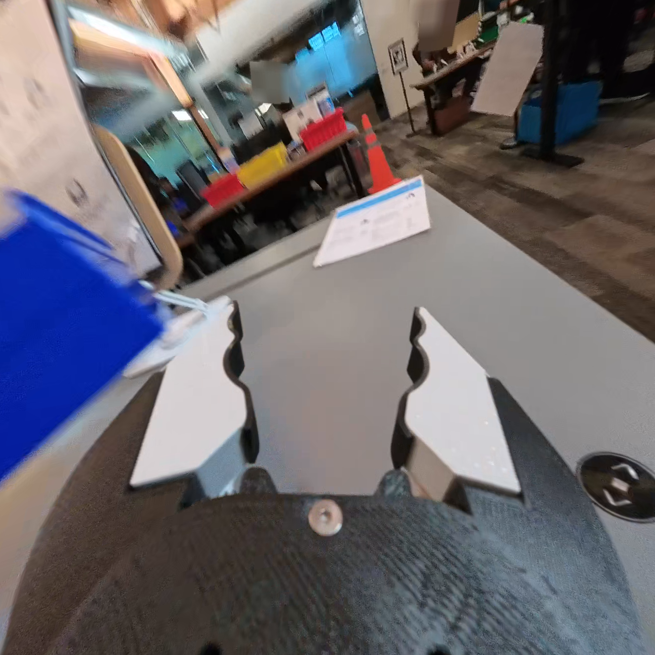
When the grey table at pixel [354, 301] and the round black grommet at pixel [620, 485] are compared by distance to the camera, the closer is the round black grommet.
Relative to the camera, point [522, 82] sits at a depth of 181.6 centimeters.
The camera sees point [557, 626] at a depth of 3.9 centimeters.
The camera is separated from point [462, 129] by 339.8 centimeters.
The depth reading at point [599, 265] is 111.6 centimeters.
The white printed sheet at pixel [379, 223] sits 54.8 centimeters from the camera.
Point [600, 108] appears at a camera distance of 212.4 centimeters.
